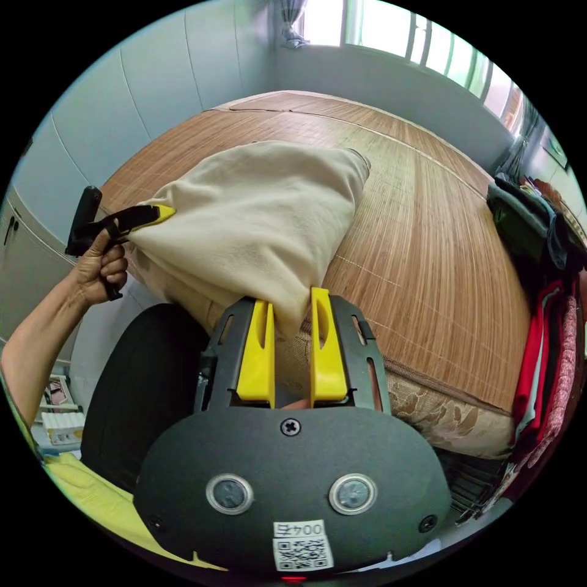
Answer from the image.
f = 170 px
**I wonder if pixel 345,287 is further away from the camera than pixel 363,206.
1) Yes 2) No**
2

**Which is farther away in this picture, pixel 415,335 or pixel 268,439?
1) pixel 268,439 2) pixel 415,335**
2

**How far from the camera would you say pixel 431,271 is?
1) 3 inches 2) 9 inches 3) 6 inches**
2

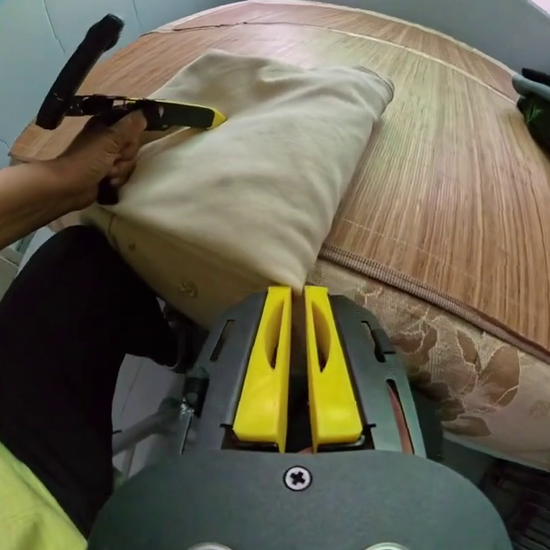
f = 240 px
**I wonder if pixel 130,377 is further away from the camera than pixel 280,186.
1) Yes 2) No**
1

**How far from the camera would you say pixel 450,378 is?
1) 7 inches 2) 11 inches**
1

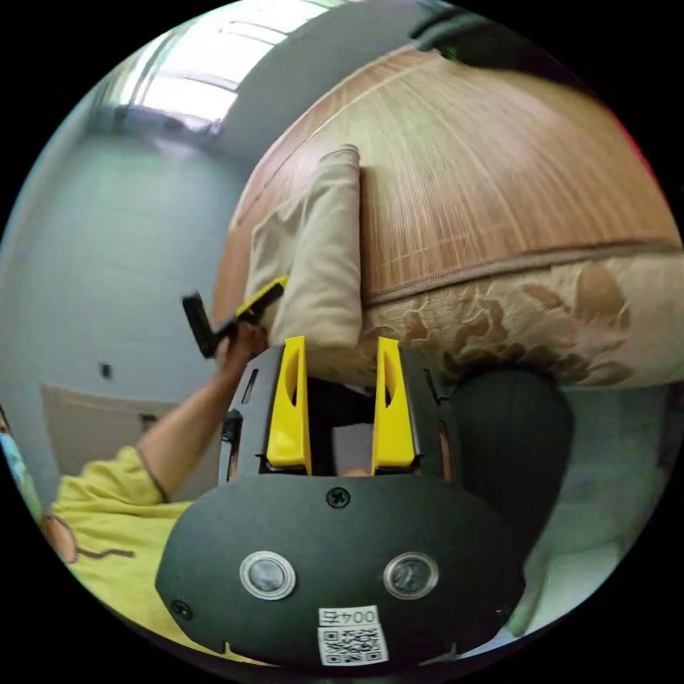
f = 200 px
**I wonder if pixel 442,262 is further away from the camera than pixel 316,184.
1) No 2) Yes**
1

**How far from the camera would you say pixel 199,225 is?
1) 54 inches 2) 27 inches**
1

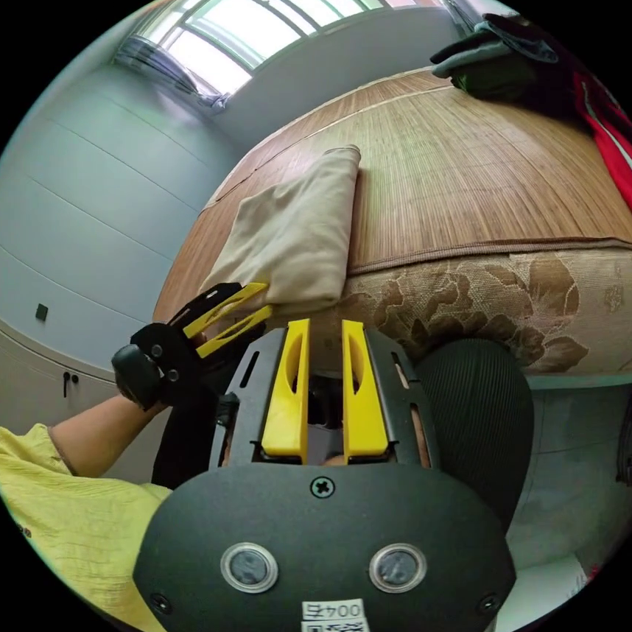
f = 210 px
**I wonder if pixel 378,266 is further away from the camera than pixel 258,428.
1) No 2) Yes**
2

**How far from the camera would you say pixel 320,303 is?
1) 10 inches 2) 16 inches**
1

